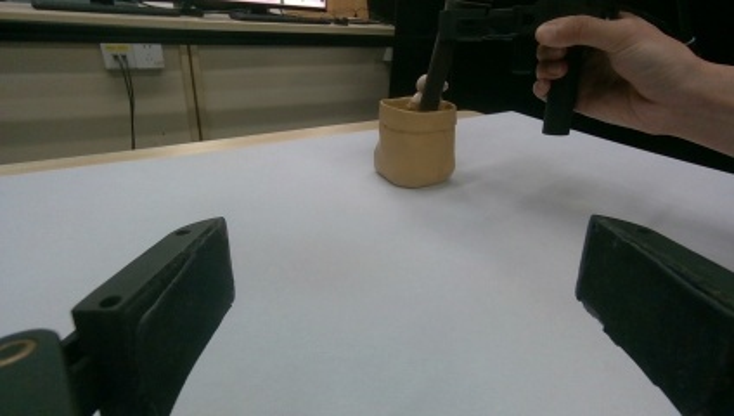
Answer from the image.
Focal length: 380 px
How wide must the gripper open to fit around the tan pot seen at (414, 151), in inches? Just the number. 2.9
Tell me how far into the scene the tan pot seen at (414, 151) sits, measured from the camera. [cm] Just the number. 35.7
